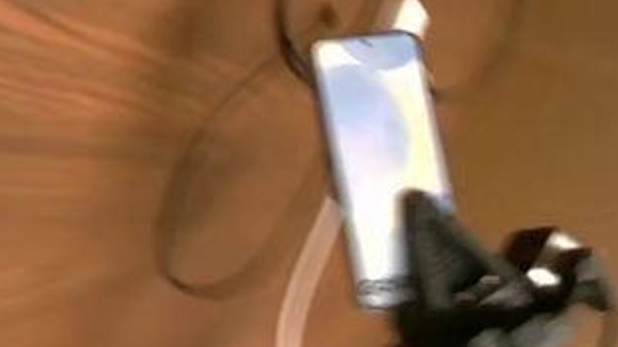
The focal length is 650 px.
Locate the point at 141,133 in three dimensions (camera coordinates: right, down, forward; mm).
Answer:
(-119, -28, 449)

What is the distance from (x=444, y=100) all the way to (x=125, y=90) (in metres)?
0.67

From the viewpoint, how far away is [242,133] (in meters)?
0.56

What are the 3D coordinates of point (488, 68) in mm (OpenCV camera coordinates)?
(281, -166, 1097)

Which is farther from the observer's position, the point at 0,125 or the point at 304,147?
the point at 304,147

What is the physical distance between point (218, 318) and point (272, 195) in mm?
140

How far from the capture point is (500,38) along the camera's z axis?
1.09 m

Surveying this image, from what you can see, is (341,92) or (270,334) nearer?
(341,92)

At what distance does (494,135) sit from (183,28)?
2.453 feet

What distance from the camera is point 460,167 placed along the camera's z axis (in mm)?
1112

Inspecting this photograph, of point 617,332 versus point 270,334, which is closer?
point 270,334

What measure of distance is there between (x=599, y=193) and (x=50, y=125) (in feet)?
2.86

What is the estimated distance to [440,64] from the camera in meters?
0.93

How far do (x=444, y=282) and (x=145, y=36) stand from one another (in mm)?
242

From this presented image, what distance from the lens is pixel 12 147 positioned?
35.6 centimetres

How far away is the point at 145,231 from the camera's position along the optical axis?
494mm

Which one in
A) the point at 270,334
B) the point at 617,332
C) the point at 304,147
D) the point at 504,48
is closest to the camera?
the point at 304,147

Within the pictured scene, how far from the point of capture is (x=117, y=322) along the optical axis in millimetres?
506

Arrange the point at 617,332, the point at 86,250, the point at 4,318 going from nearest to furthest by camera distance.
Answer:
1. the point at 4,318
2. the point at 86,250
3. the point at 617,332

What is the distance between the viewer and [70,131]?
1.281ft

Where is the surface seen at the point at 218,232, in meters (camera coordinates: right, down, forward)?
(-0.085, 0.055, 0.593)

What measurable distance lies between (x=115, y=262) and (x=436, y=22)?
54.8 cm

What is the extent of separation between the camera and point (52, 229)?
40.7cm
